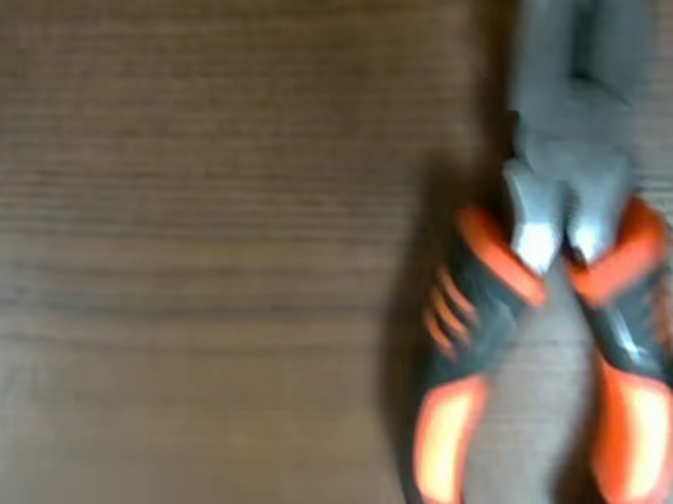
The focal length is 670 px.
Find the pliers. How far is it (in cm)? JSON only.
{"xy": [589, 230], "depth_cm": 11.0}
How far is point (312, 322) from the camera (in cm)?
14.1
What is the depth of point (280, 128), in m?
0.12
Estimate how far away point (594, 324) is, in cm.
12.1
